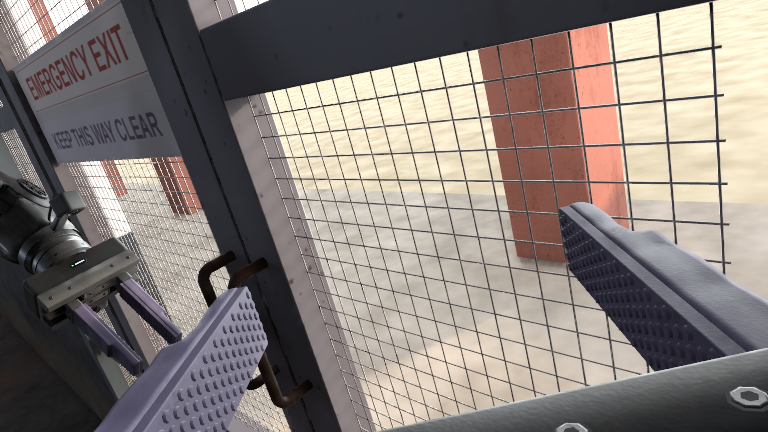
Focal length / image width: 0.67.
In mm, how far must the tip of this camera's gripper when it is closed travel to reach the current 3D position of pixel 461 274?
2525

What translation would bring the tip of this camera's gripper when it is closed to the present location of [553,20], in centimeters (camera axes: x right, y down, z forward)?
(6.7, -10.8, 4.6)

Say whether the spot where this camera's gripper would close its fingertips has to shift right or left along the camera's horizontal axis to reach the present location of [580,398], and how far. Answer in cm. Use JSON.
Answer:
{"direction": "right", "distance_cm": 1.8}

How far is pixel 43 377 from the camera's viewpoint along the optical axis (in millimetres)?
2796

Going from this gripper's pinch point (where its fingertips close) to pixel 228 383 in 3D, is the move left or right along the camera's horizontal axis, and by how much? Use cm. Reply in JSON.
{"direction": "left", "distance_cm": 5.4}

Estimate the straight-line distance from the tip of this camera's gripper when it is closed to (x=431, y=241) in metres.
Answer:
2.988

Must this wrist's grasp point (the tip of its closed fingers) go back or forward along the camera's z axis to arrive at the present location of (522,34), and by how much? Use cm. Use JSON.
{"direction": "forward", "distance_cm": 5.9}

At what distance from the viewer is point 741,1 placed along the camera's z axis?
11.095 metres

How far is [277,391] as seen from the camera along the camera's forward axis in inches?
21.04

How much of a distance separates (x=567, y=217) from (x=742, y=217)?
2.826m

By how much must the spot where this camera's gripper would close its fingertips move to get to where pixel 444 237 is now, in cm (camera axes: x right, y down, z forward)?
(35.8, 10.8, 297.8)

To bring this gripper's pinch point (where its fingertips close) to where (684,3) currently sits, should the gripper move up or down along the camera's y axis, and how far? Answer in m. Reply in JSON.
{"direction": "up", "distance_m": 0.102}

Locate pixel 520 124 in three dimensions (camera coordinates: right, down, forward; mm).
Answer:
(613, -411, 2346)

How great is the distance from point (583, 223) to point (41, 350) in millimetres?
3446

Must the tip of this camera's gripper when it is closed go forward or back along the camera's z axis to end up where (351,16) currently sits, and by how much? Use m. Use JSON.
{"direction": "forward", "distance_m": 0.126}

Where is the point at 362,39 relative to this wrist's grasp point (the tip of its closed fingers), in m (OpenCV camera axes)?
(-0.021, -0.127, 0.127)

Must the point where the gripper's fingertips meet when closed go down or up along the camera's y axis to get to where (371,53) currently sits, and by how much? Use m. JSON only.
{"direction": "up", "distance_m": 0.119}

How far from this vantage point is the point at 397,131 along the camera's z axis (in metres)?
7.383

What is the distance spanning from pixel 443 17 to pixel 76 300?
0.523 meters

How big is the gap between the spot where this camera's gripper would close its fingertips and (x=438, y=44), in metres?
0.147
